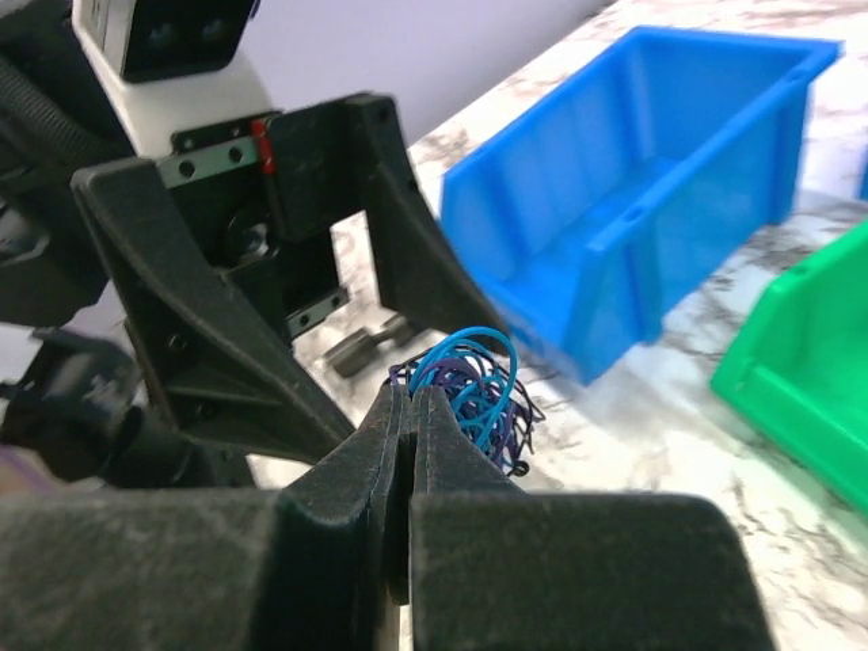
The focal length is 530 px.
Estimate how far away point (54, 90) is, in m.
0.201
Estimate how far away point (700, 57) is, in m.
0.373
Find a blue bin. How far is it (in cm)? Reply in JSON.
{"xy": [604, 204], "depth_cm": 46.0}
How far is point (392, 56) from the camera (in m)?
0.661
